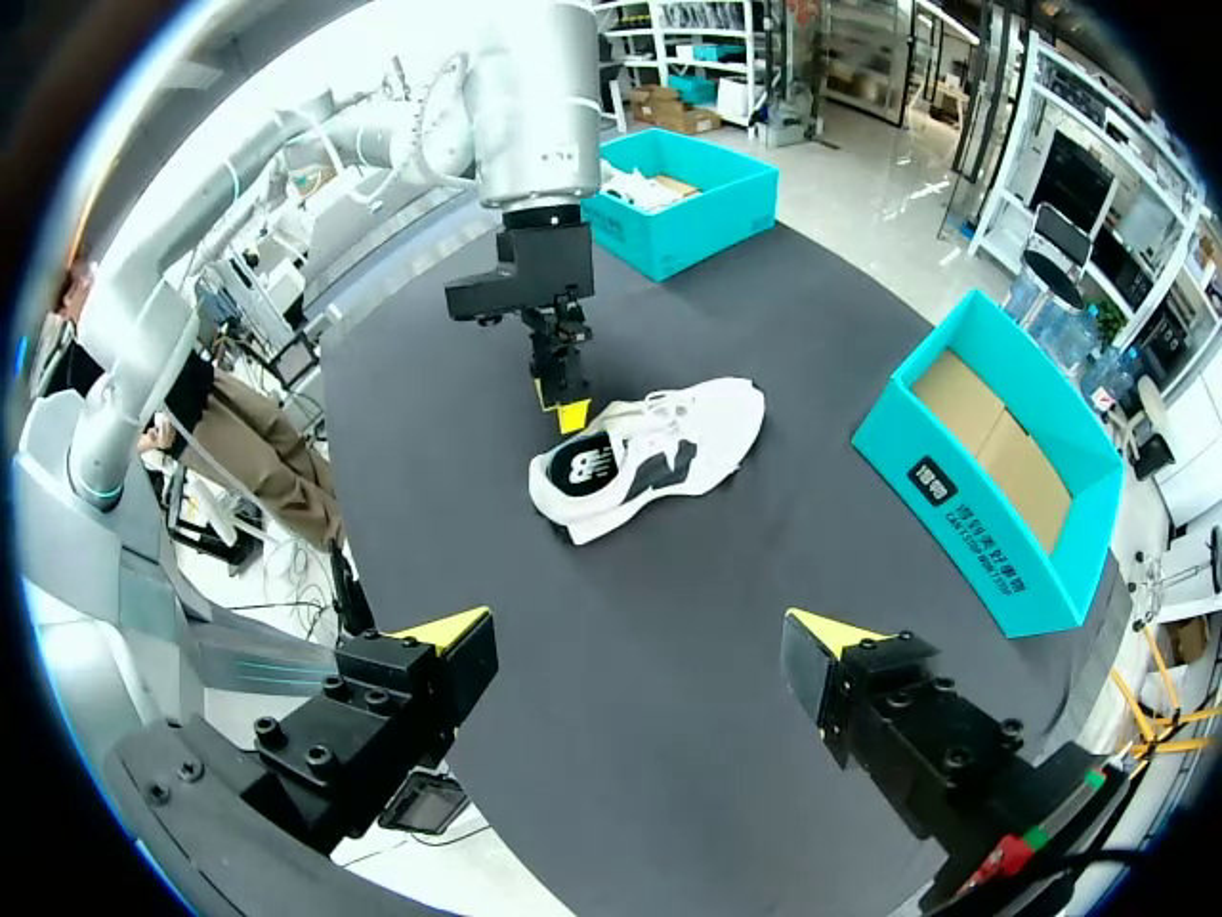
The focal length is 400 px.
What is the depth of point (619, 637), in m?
0.412
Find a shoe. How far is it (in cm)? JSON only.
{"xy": [648, 449], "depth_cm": 39.5}
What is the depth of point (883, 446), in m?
0.413
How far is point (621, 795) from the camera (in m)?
0.335
